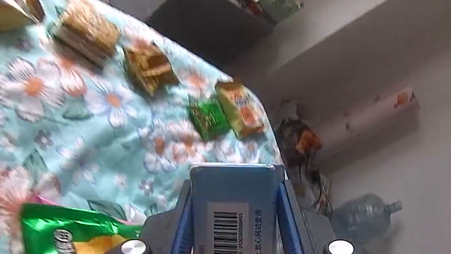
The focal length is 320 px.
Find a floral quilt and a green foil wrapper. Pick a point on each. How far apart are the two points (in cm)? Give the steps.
Floral quilt: at (14, 108), depth ≈ 22.2 cm
Green foil wrapper: at (206, 115), depth ≈ 43.6 cm
Difference in the image plane ≈ 14.7 cm
Depth difference = 43.6 - 22.2 = 21.4 cm
Distance = sqrt(difference in the image plane^2 + depth difference^2) = sqrt(14.7^2 + 21.4^2) = 26.0 cm
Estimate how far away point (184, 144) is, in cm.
38.8
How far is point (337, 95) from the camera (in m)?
1.923
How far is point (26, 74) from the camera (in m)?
0.243
